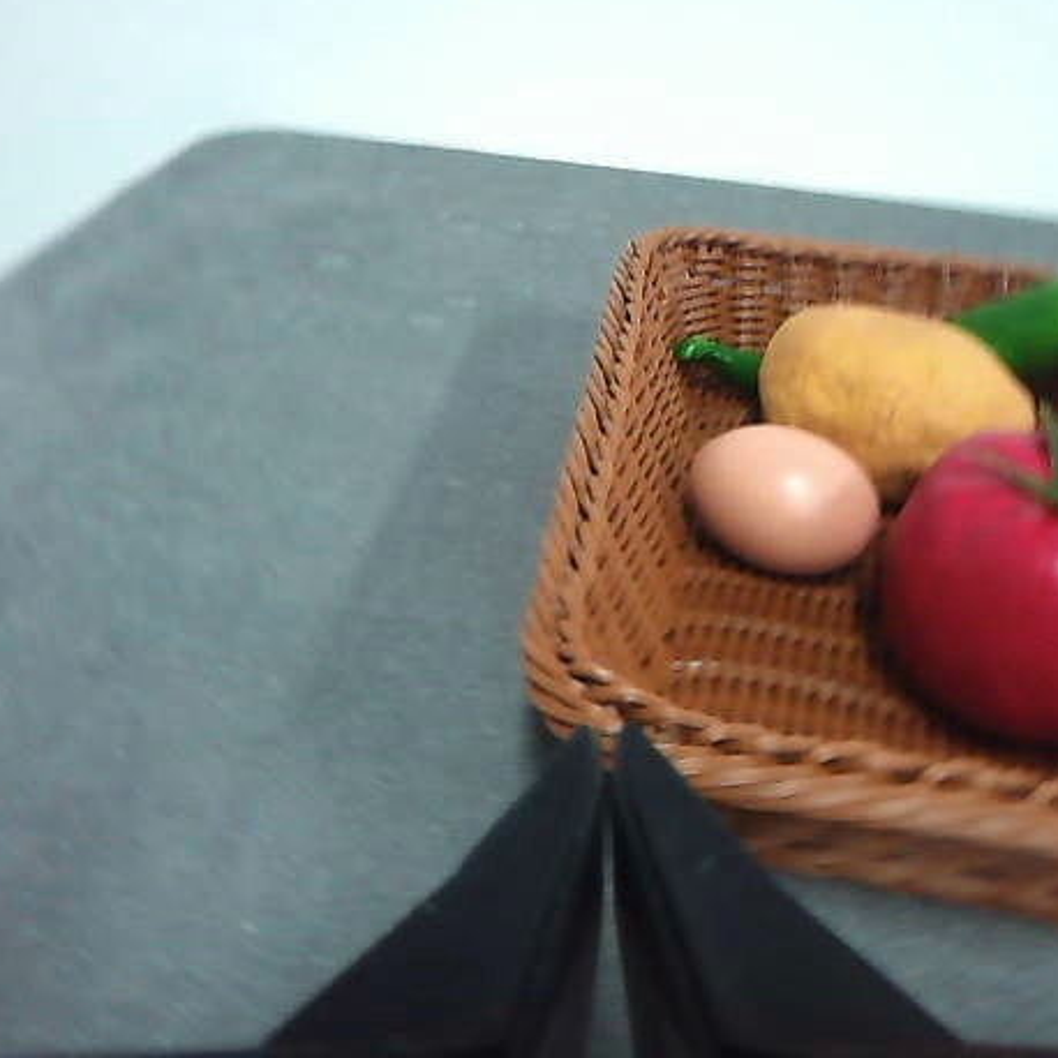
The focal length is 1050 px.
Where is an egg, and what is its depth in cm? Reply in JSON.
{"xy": [779, 493], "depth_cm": 30.9}
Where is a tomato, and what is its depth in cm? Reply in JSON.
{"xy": [1049, 590], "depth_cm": 24.1}
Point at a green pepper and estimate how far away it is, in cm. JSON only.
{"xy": [1056, 324], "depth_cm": 37.9}
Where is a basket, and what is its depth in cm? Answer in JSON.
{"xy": [758, 677], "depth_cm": 29.1}
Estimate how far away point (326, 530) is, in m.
0.341
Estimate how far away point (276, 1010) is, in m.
0.211
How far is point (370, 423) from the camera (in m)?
0.399
